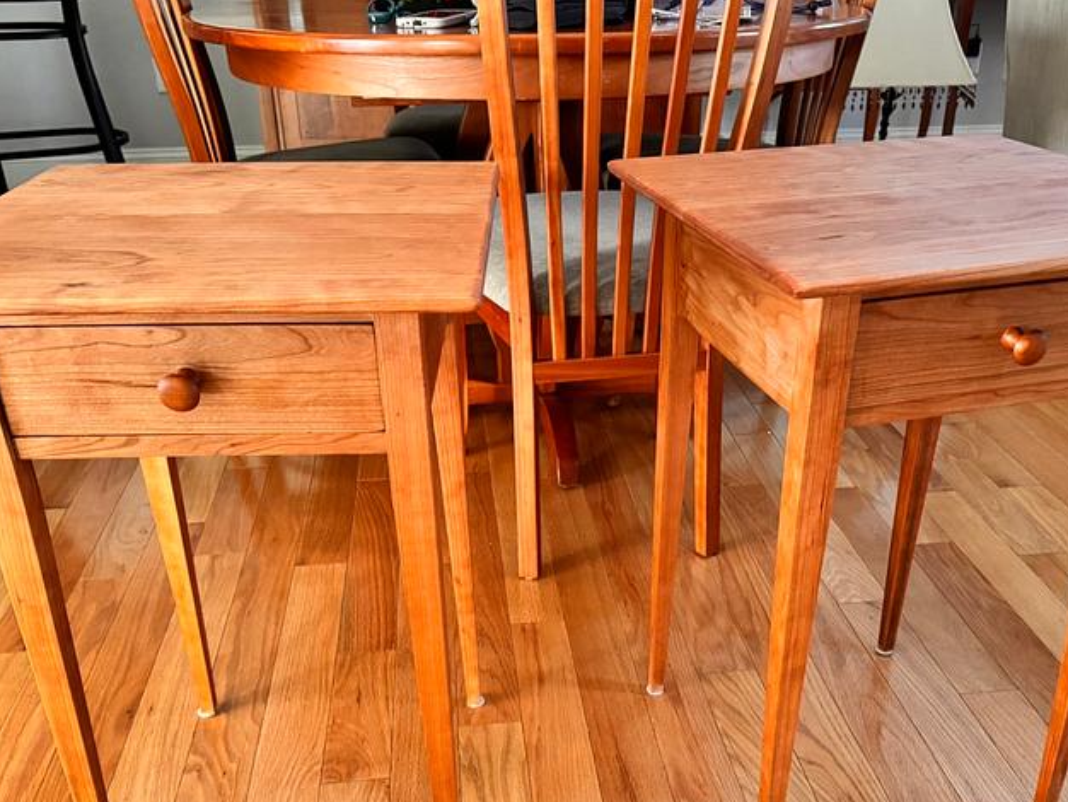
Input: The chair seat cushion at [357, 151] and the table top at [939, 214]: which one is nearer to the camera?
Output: The table top.
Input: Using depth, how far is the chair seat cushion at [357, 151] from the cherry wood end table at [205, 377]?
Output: 154.3 centimetres.
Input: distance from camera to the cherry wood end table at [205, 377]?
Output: 132.1 centimetres.
